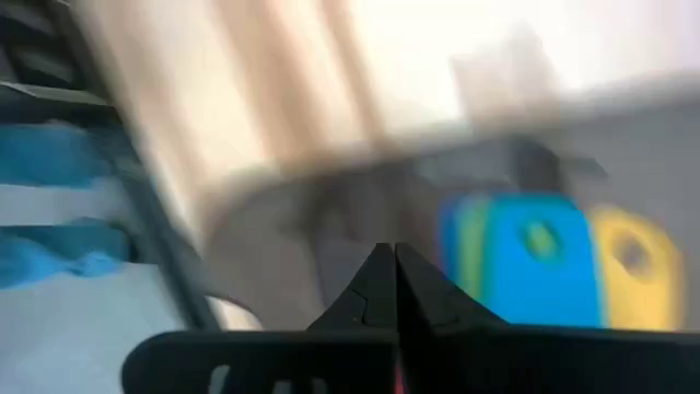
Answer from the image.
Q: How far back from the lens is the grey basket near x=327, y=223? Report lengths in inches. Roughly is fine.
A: 6 in
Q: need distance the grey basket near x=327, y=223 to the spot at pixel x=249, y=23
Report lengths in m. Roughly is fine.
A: 0.09 m
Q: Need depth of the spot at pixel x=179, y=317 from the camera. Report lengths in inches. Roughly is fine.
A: 7 in
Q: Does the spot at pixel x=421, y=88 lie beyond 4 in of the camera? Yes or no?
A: Yes
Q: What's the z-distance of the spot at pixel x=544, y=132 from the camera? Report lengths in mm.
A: 152 mm
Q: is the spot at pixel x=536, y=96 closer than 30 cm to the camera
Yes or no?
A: Yes
